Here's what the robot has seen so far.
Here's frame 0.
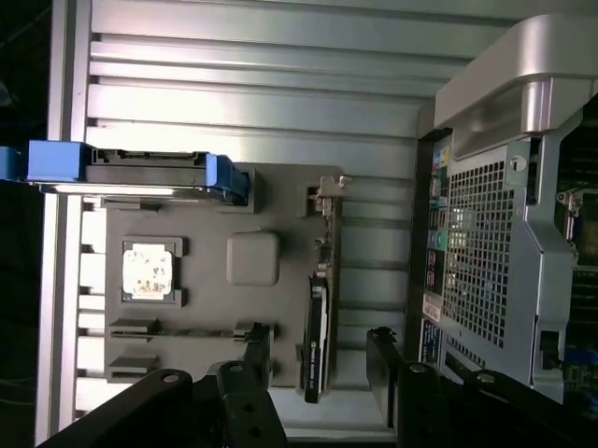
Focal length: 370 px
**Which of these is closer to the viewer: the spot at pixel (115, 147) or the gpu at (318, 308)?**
the gpu at (318, 308)

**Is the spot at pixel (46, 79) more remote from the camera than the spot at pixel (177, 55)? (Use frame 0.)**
yes

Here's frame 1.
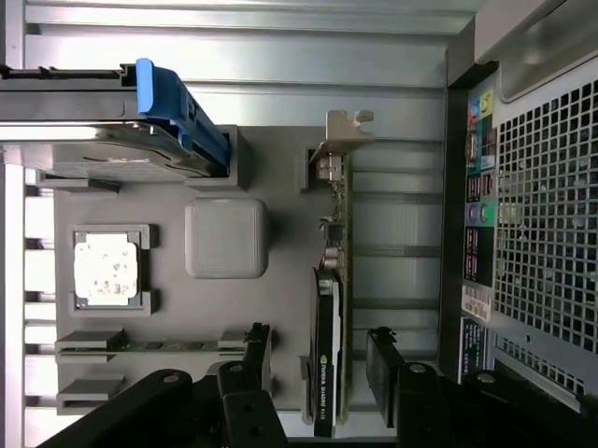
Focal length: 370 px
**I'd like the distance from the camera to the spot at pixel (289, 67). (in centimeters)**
27 centimetres

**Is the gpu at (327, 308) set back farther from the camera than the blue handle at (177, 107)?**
yes

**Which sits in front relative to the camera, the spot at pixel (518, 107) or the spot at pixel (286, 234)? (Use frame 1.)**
the spot at pixel (518, 107)

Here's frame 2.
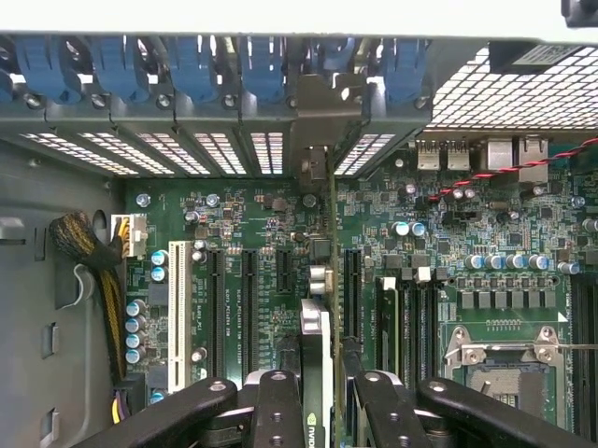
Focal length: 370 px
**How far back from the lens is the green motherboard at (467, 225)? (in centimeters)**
23 centimetres

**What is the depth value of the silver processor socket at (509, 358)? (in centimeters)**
22 centimetres

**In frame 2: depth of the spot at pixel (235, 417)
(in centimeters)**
9 centimetres

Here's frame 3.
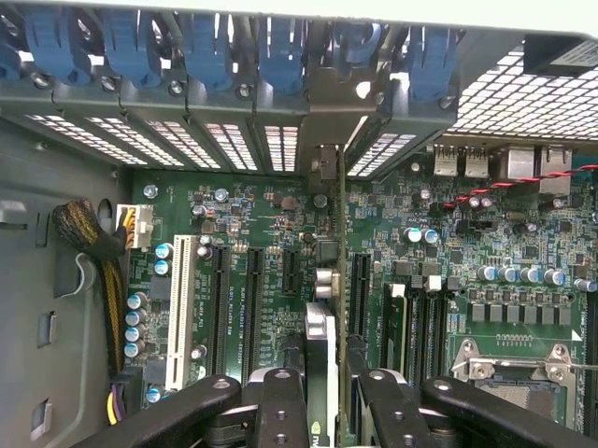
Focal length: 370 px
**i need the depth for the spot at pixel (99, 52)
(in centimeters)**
11 centimetres

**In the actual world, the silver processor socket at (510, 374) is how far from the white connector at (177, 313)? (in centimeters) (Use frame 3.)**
20 centimetres

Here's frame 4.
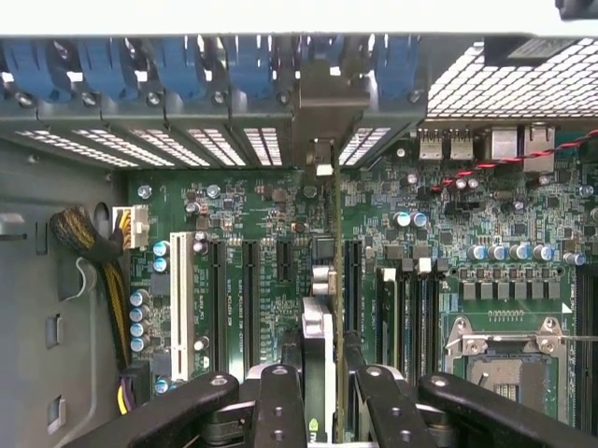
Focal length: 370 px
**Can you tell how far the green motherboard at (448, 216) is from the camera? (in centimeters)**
22 centimetres

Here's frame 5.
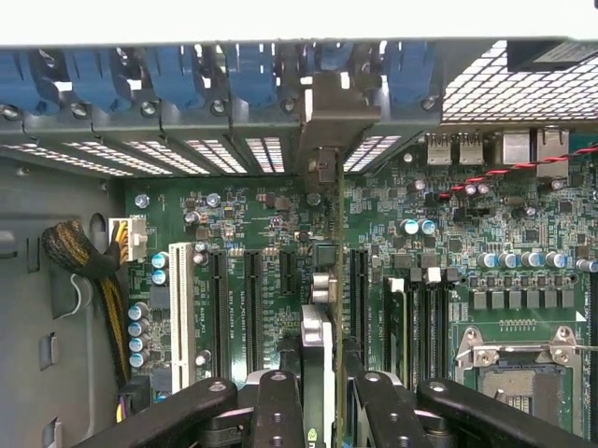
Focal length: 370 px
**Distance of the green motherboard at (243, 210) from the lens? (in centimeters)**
22 centimetres

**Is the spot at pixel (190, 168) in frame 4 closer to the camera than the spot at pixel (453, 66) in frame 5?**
no

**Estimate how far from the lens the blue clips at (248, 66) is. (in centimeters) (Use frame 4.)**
10 centimetres

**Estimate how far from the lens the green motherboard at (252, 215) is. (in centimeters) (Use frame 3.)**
22 centimetres

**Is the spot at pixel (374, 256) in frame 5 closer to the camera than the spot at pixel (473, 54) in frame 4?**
no

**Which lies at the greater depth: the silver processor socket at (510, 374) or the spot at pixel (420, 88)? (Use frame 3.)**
the silver processor socket at (510, 374)

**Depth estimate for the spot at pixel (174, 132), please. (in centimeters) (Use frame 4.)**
13 centimetres

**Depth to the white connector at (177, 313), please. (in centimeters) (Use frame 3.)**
20 centimetres

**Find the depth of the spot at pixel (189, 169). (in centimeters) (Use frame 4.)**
22 centimetres

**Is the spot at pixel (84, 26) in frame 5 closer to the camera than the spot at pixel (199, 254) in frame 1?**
yes

